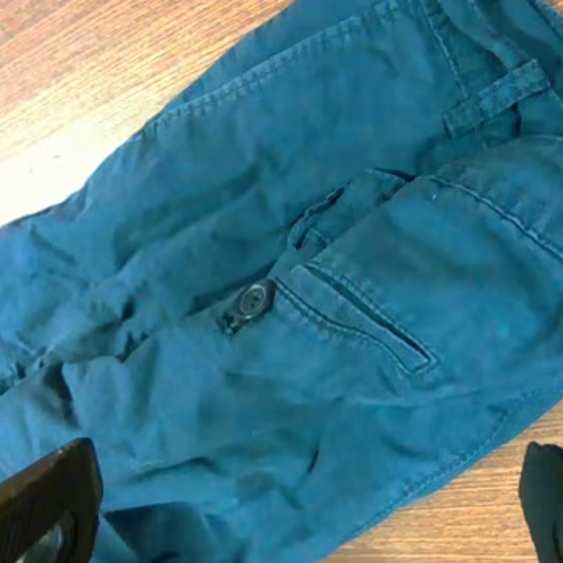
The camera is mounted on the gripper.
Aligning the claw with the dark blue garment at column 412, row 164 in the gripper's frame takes 4.1 centimetres to the right and 2.2 centimetres up.
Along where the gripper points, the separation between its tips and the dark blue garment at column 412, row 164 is 16.4 centimetres.
